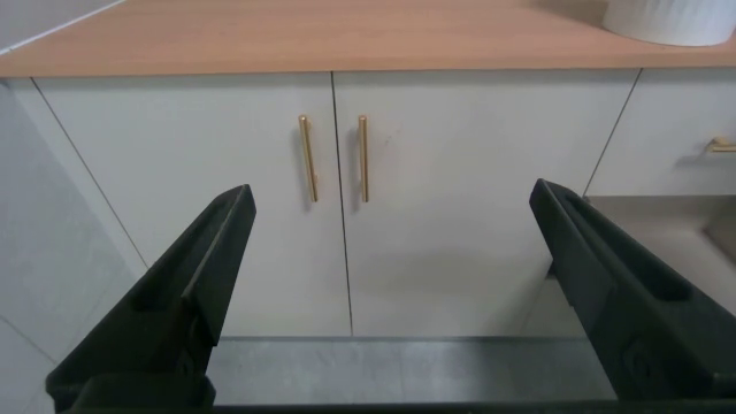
[request] What's the as-the-crow-flies distance from the point at x=334, y=350 to the point at x=432, y=87, in inches? Reply in plain English.
[reply] The straight-line distance between the point at x=334, y=350 and the point at x=432, y=87 is 27.6 inches.
[request] Checking: how far is the cabinet doors at pixel x=350, y=207 from my camera right now, in inches? Reply in plain English.
[reply] Relative to the camera, the cabinet doors at pixel x=350, y=207 sits at a depth of 23.5 inches.
[request] Calculate the distance from the cabinet doors at pixel x=350, y=207 to the point at x=151, y=181. I need it in inches. Reply in plain English.
[reply] The real-world distance between the cabinet doors at pixel x=350, y=207 and the point at x=151, y=181 is approximately 11.8 inches.
[request] The point at x=529, y=68 to the point at x=370, y=18, how far, in inches? Reply in plain English.
[reply] distance from the point at x=529, y=68 to the point at x=370, y=18 is roughly 9.0 inches
[request] which one closer to camera, the point at x=334, y=350 or the point at x=151, y=181? Reply in plain English.
[reply] Of the point at x=151, y=181 and the point at x=334, y=350, the one nearer the lens is the point at x=151, y=181.
[request] How much deeper does the point at x=375, y=384 sit in the image than the point at x=529, y=68, in inches? Reply in plain English.
[reply] The additional distance from the camera to the point at x=375, y=384, beyond the point at x=529, y=68, is 16.8 inches.
